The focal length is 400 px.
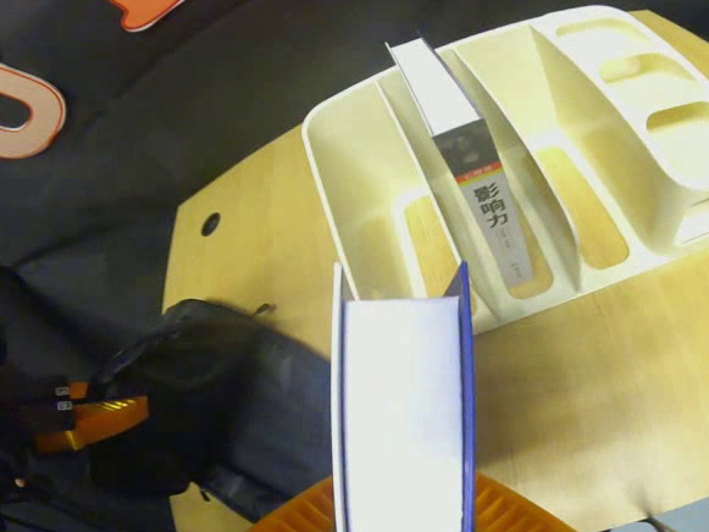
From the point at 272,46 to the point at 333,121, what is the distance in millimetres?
277

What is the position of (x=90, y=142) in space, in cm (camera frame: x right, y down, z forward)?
(-49.9, -28.3, 57.9)

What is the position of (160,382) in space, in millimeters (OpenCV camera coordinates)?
(-211, 132, 363)

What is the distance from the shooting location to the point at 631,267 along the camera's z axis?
0.303m

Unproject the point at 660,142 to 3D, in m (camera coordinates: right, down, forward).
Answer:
(0.333, -0.176, 0.319)

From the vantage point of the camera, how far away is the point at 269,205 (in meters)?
0.664

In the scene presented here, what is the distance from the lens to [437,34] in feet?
1.744

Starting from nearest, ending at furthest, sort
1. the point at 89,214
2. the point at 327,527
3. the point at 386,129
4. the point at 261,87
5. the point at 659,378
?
the point at 327,527
the point at 659,378
the point at 386,129
the point at 261,87
the point at 89,214

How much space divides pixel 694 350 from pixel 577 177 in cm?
24.2

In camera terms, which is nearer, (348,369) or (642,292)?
(348,369)

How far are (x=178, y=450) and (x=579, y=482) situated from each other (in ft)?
1.443

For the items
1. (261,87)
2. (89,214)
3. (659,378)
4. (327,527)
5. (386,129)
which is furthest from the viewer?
(89,214)

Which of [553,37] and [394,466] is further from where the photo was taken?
[553,37]

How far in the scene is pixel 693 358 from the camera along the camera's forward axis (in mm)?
238

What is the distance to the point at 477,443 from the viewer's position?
0.316 m

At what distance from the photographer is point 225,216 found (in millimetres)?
738

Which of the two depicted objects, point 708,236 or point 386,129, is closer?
point 708,236

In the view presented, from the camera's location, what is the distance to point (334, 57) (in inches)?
22.11

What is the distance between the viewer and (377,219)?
45.4 centimetres

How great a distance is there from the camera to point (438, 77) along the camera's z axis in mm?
220

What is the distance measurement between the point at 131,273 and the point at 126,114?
1.891 ft

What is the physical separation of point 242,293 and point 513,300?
415mm

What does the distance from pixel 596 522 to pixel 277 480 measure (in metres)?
0.366
